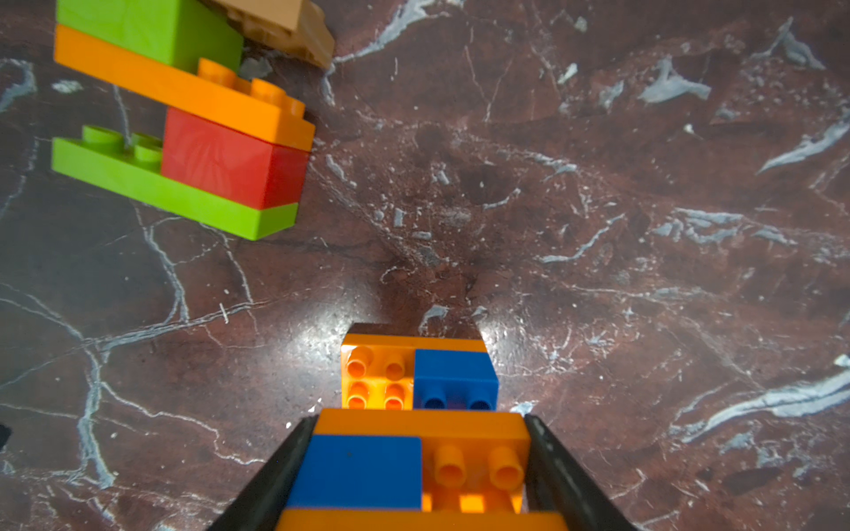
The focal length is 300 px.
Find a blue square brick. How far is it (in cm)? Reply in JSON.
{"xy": [355, 472], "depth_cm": 7.4}
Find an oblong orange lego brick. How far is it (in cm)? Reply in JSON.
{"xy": [252, 107], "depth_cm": 8.6}
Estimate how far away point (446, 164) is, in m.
0.120
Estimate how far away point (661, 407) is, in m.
0.146
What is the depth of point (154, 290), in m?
0.134
